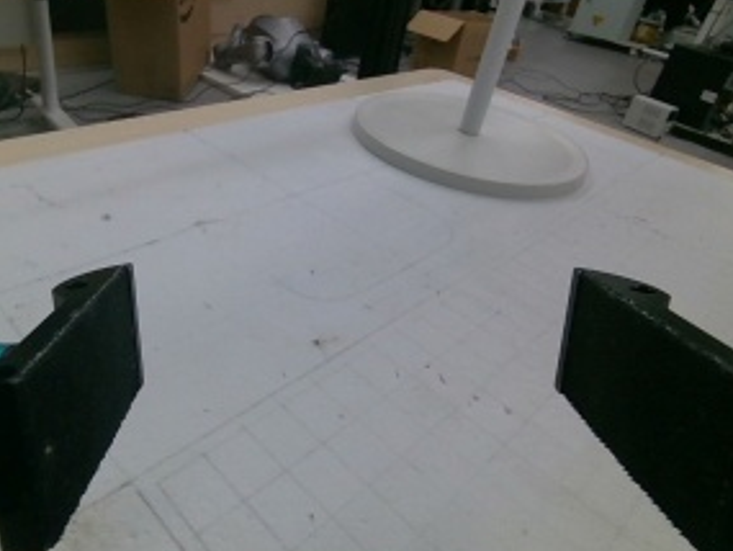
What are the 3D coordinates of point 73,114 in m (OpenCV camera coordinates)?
(-1.093, -0.602, 1.955)

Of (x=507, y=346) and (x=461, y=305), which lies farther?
(x=461, y=305)

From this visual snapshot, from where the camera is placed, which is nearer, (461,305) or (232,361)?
(232,361)

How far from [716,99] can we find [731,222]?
3004mm

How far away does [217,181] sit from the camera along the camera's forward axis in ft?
1.245

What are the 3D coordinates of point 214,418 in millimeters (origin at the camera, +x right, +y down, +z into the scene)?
(-60, 56, 215)

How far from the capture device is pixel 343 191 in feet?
1.323

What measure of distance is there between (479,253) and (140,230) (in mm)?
209

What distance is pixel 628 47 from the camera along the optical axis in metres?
4.442

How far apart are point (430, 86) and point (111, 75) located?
2.178m

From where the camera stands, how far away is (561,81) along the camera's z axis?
3620 mm

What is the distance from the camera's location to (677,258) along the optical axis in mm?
415

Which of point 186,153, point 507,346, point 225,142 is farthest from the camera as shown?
point 225,142

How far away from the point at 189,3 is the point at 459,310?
2.331m

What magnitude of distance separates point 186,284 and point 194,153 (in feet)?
0.545

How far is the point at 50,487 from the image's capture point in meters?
0.065

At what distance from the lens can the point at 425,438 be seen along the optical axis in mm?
231

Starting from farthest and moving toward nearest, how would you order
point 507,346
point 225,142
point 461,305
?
point 225,142
point 461,305
point 507,346

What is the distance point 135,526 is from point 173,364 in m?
0.075

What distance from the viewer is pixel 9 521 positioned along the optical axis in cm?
6.3

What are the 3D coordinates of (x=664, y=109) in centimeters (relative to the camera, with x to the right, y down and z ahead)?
(147.9, -83.3, 298.3)

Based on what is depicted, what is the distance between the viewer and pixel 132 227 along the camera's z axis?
1.022ft
